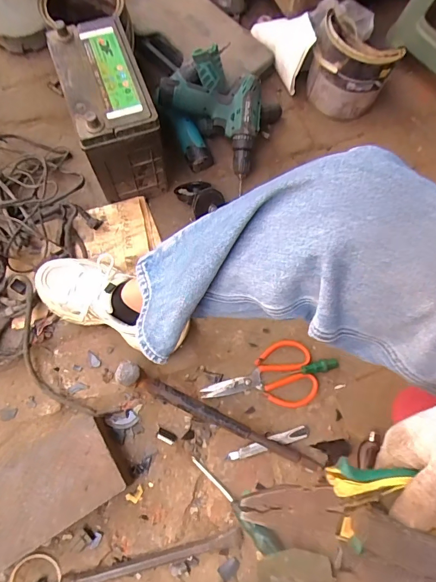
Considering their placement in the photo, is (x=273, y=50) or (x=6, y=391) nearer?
(x=6, y=391)

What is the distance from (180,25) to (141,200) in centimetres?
34.1

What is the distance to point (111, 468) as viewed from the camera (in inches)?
21.92

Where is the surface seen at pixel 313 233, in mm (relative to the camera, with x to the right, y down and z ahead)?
(71, -43, 283)

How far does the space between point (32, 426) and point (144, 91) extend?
549 millimetres

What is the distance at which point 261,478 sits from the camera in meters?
0.619

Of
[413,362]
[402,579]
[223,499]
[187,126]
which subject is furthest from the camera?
[187,126]

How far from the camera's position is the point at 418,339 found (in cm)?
32.1

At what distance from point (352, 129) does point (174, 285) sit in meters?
0.606

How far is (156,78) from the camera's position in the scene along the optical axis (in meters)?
0.739

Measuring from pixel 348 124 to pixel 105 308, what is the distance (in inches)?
24.45

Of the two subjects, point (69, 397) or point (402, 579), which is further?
point (69, 397)

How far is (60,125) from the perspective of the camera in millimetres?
736

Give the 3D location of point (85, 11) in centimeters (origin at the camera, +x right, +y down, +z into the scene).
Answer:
(-24.2, -51.0, 69.8)

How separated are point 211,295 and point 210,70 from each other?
0.447 m

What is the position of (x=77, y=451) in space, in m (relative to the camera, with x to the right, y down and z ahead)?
(-0.205, 0.235, 0.558)

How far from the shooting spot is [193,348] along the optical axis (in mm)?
665

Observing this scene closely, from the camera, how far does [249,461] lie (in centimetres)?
62.2

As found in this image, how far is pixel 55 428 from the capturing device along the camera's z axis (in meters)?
0.613

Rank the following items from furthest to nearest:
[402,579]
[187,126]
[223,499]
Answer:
1. [187,126]
2. [223,499]
3. [402,579]

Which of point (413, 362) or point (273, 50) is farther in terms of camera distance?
point (273, 50)

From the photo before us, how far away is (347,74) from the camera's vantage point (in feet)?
2.281

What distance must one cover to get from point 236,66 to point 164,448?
2.316ft
